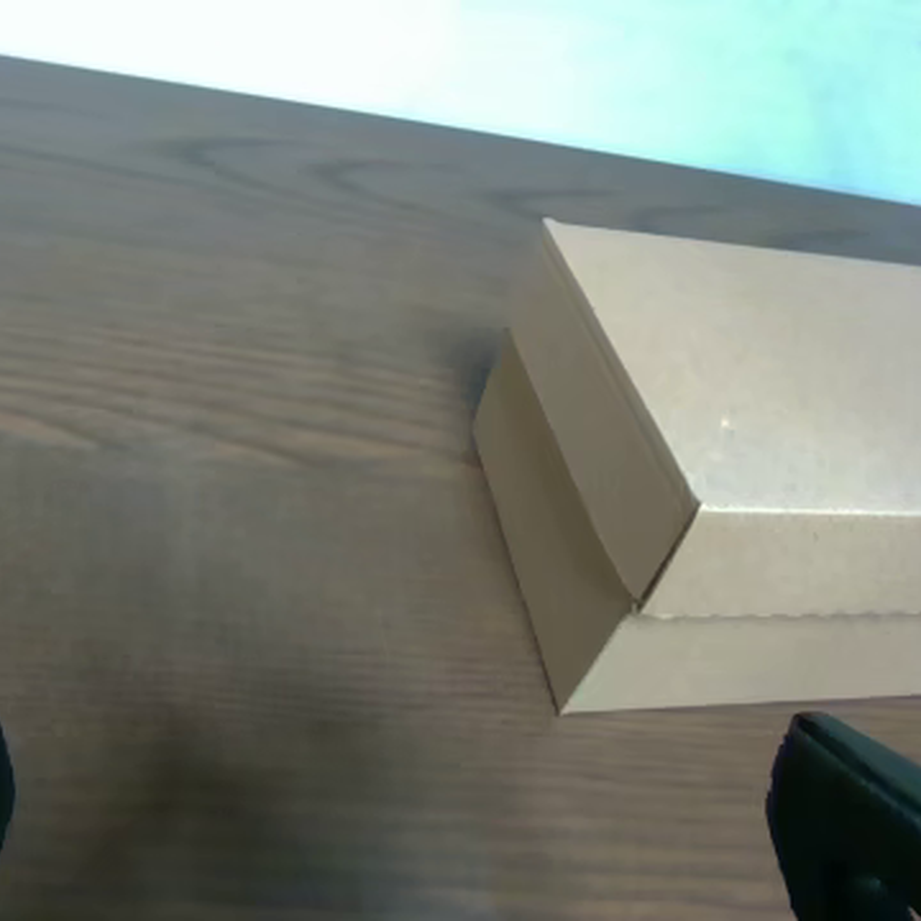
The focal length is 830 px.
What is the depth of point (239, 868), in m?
0.214
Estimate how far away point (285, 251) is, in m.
0.430
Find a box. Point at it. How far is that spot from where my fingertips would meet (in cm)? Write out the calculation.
Where the fingertips would meet: pixel (376, 756), depth ≈ 9.5 cm
Box: pixel (842, 497), depth ≈ 20.5 cm
Forward = object depth - fingertip depth = 20.5 - 9.5 = 11.0 cm
Right of the fingertips ≈ 11.5 cm
Down from the fingertips ≈ -2.5 cm
Straight-line distance = √(forward² + right² + down²) = √(11.0² + 11.5² + (-2.5)²) = 16.1 cm
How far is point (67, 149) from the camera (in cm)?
46.2
